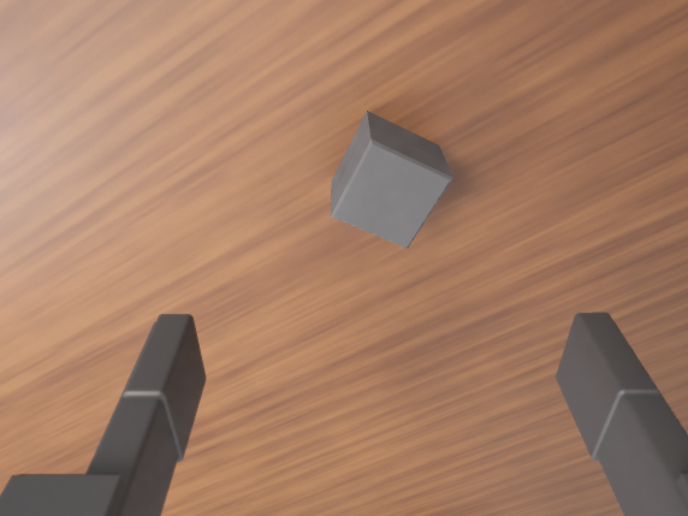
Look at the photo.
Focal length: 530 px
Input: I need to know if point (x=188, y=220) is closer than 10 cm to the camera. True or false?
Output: false
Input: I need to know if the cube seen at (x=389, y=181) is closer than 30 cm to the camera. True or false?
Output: true
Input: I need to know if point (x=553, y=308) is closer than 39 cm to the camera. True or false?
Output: true
